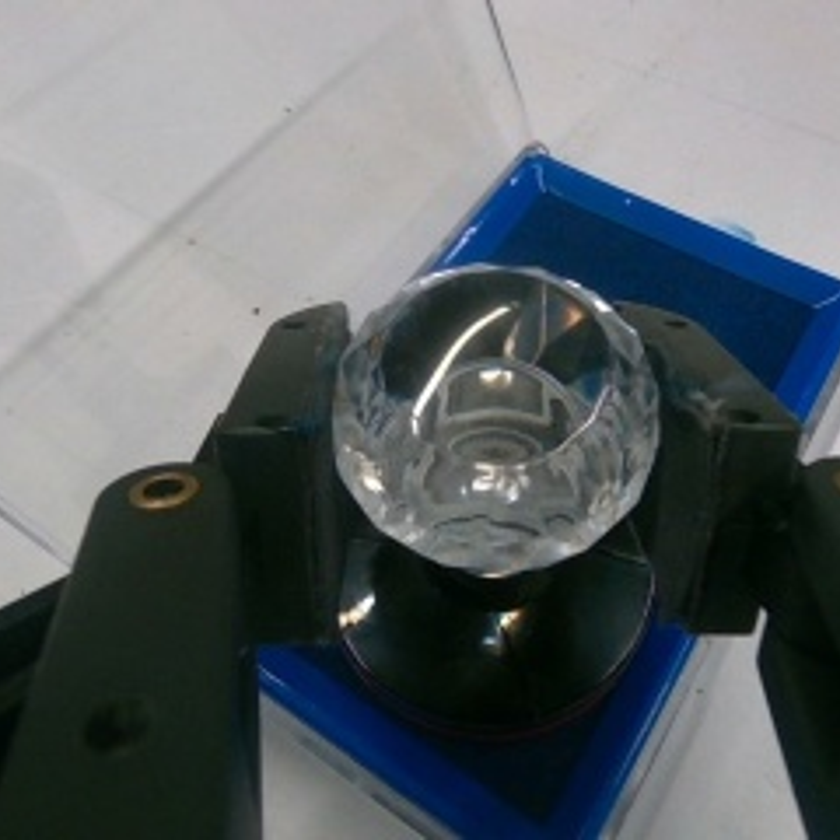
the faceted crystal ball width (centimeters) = 3.7
